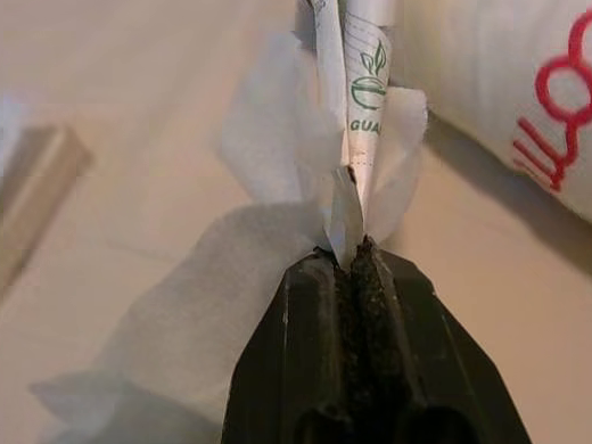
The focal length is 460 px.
1. How far is the thin white wrapper at (354, 95) from where the picture was taken, in cm?
10.8
2. depth from camera for the surface at (504, 195)
Give it in cm.
17.5
3. How far from the camera would you say the surface at (552, 161) is, in cm?
14.1
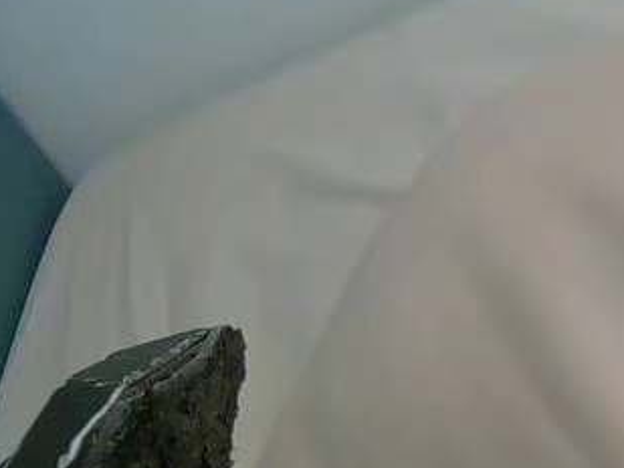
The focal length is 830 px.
4. How far is the surface at (83, 456) from where the picture was taken, in cm?
7.2
5. depth from camera for the surface at (239, 93)
Give it in cm.
86.8
6. How far from the camera would you say the surface at (166, 368) is, in cm?
9.0
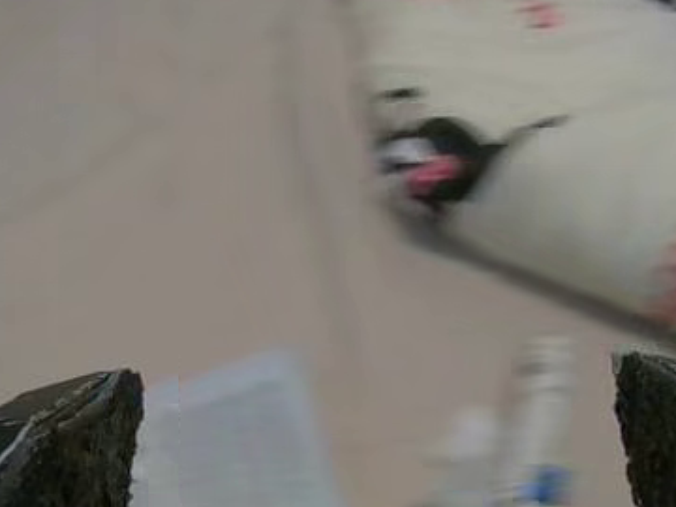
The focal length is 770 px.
7. How far is the surface at (560, 184) from where the picture was taken, in cm?
49.0
8. depth from camera for the surface at (494, 258)
Give it in cm.
54.6
9. How far from the camera would you say the surface at (239, 429) is, in cm?
45.3
